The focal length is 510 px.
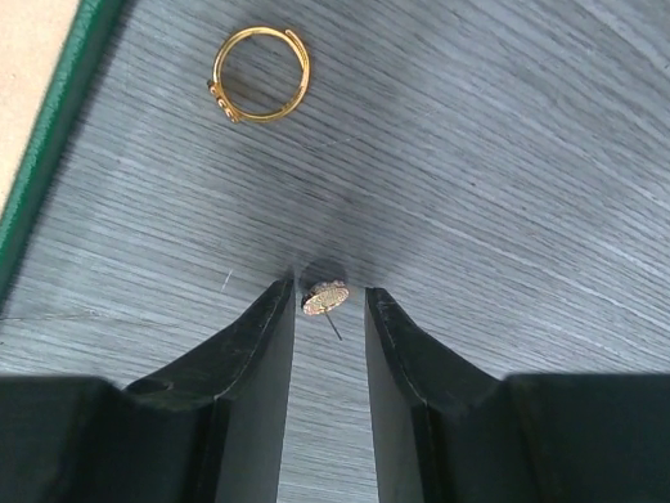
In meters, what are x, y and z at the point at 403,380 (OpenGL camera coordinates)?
(0.011, -0.020, -0.079)

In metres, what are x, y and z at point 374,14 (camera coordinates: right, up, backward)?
(0.009, 0.052, -0.109)

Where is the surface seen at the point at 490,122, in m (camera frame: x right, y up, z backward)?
(0.040, 0.033, -0.128)

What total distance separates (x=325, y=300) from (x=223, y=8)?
0.083 m

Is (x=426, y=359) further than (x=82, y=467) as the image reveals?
Yes

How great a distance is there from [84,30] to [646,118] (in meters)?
0.135

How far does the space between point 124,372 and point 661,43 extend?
7.12 inches

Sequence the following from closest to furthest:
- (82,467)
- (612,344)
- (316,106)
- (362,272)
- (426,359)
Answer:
(82,467) → (426,359) → (316,106) → (362,272) → (612,344)

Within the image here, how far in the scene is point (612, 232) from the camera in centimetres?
15.5

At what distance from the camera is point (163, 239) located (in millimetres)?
138

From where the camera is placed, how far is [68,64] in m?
0.088

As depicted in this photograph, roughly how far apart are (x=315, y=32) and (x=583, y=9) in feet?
0.204

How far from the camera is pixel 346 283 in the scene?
155 mm

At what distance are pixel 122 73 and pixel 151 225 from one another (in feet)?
0.133

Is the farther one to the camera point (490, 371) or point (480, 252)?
point (490, 371)

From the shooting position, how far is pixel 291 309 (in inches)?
5.40

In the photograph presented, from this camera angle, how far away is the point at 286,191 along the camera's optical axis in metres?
0.133

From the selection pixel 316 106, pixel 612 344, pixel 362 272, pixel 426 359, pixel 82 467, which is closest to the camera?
pixel 82 467

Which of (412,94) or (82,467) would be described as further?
(412,94)

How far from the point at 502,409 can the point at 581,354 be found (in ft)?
0.568

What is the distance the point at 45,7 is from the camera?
0.098 meters

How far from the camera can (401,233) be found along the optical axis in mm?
146

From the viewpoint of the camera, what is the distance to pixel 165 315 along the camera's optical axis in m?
0.154
